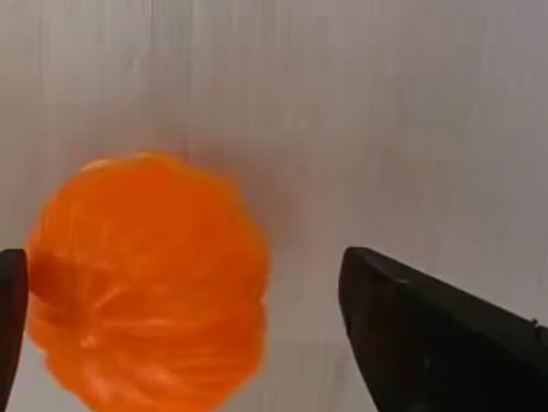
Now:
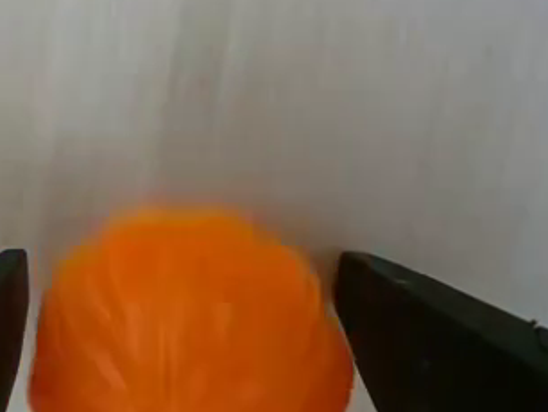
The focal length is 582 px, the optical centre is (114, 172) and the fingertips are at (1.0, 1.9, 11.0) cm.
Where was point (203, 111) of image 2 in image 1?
[182, 84]
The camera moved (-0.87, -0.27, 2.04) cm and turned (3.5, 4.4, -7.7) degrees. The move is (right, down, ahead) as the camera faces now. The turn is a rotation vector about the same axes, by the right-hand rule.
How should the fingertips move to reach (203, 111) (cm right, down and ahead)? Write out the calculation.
Same point in image 1: (182, 84)
Lens distortion: small
With the camera's turn undone = (182, 84) rotated by (-3.5, -4.4, 7.7) degrees = (145, 127)
Parallax in x = 145 - 203 = -58 px
Pixels from centre = 145 - 114 = 31 px
Depth = (focal length * move right - pixels from centre * move ahead) / parallax = (582 * (-0.87) - 31 * 2.04) / (-58) = (-506.34 - 63.24) / (-58) = -569.58 / (-58) = 9.8 cm
Right of the camera = (x - centre x) * depth / focal length = (203 - 114) * 9.8 / 582 = 1.5 cm
Down from the camera = (y - centre y) * depth / focal length = (111 - 172) * 9.8 / 582 = -1.0 cm
From the fingertips = (right, down, depth) - fingertips = (1.5, -1.0, 9.8) - (1.0, 1.9, 11.0) = (0.5, -2.9, -1.2) cm
If I closed now, would that point be between the fingertips? no
